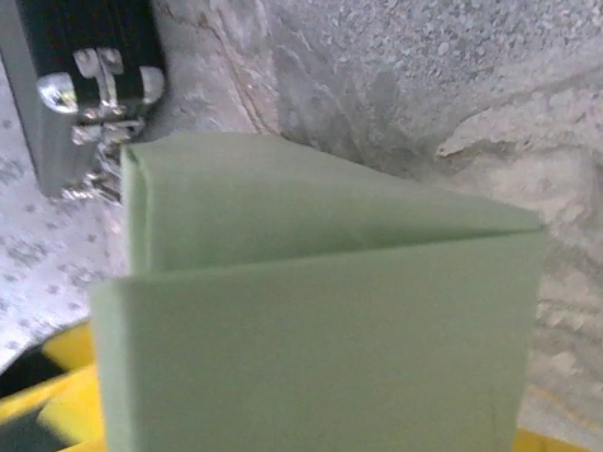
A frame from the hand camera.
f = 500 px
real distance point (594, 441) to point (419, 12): 10.3 cm
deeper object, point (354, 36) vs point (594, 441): Point (354, 36)
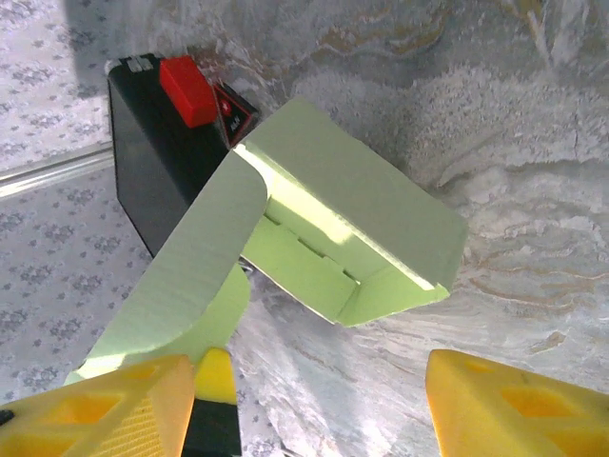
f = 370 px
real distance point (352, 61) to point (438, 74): 5.7 cm
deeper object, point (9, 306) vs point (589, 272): Point (9, 306)
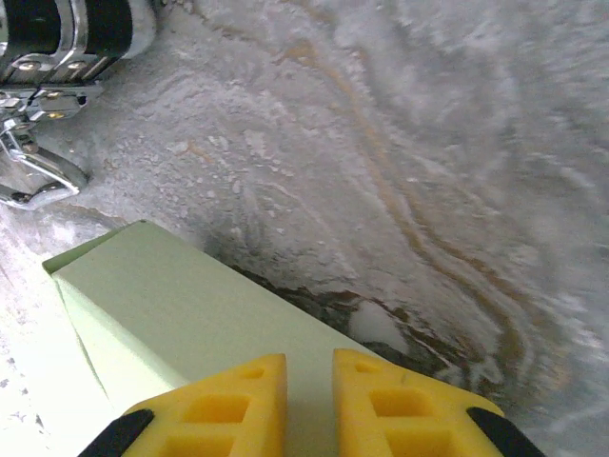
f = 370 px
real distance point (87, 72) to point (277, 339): 11.7 cm
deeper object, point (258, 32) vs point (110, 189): Point (110, 189)
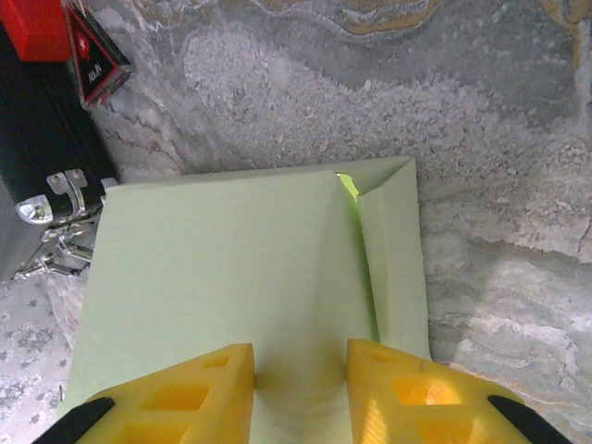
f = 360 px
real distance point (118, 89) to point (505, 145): 22.2 cm
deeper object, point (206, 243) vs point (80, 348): Point (80, 348)
